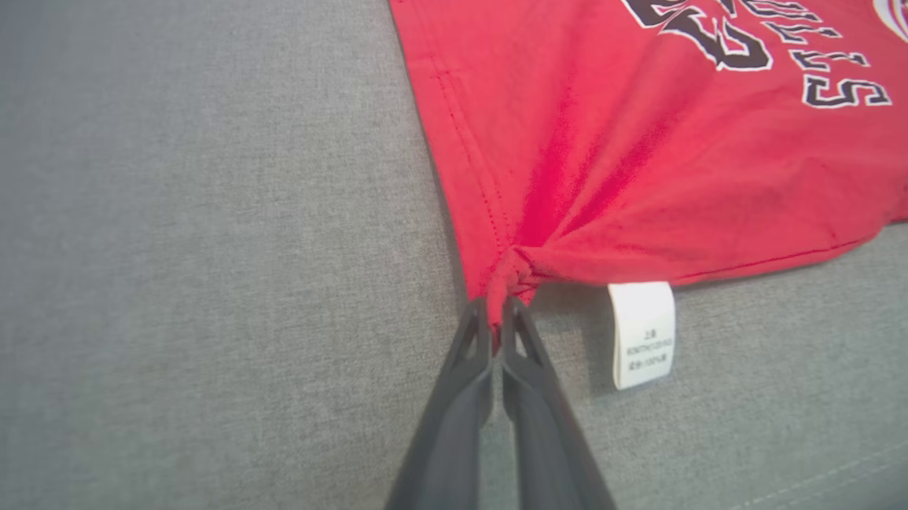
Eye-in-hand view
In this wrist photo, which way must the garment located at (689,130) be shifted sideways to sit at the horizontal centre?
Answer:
left
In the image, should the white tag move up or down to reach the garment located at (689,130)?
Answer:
up
